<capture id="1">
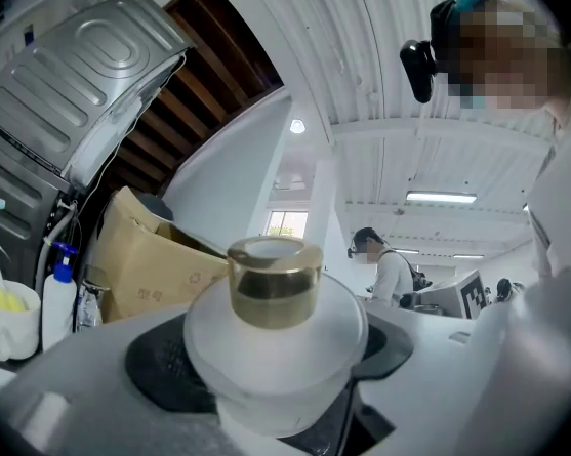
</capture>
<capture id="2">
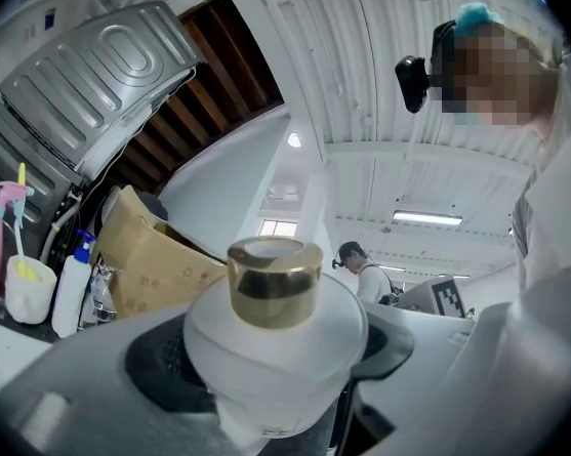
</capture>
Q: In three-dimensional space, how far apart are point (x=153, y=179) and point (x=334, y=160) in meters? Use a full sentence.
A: Measured in 3D, the distance from point (x=153, y=179) to point (x=334, y=160) is 2.56 m.
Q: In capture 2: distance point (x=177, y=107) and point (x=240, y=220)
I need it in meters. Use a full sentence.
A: Measured in 3D, the distance from point (x=177, y=107) to point (x=240, y=220) is 1.41 m.
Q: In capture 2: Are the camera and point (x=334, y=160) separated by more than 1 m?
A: yes
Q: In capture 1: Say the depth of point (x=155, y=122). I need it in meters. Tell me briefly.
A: Looking through the camera, point (x=155, y=122) is about 1.08 m away.
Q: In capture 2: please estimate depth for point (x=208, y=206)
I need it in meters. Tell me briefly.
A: The distance from the camera to point (x=208, y=206) is 1.18 m.
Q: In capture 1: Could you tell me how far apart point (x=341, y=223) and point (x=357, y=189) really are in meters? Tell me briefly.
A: distance from point (x=341, y=223) to point (x=357, y=189) is roughly 1.14 m
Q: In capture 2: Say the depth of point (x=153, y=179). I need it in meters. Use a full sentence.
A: From the look of it, point (x=153, y=179) is 1.61 m from the camera.
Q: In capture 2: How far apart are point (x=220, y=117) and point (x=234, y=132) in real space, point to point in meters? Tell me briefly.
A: The distance from point (x=220, y=117) to point (x=234, y=132) is 0.41 m.
